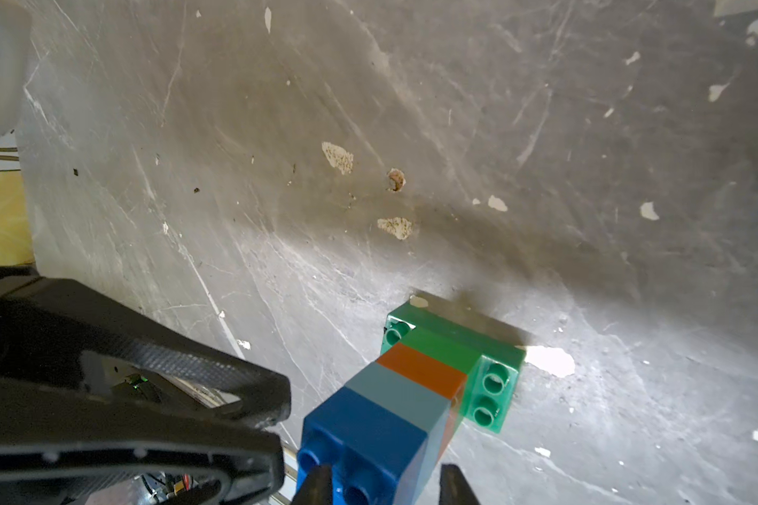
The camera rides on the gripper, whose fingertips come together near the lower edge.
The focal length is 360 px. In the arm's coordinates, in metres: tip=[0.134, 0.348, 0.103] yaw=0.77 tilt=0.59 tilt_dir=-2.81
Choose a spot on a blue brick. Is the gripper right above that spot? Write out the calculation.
Blue brick: at (357, 436)
Spot straight below the gripper: (387, 474)
Gap right in the image ≈ -0.011 m
Gap up in the image ≈ 0.005 m
Image right, in the arm's axes = (cos(yaw), sin(yaw)) = (cos(0.77), sin(0.77)) = (0.718, 0.696)
Image up, in the arm's axes = (-sin(yaw), cos(yaw)) = (-0.696, 0.718)
Move = gap right × image right + gap up × image up = -0.011 × (0.718, 0.696) + 0.005 × (-0.696, 0.718) = (-0.011, -0.004) m
Target = tip + move = (0.134, 0.348) + (-0.011, -0.004) = (0.123, 0.344) m
Distance to move = √((-0.011)² + (-0.004)²) = 0.012 m
Lined up (within 0.02 m)? 0.012 < 0.02, so yes
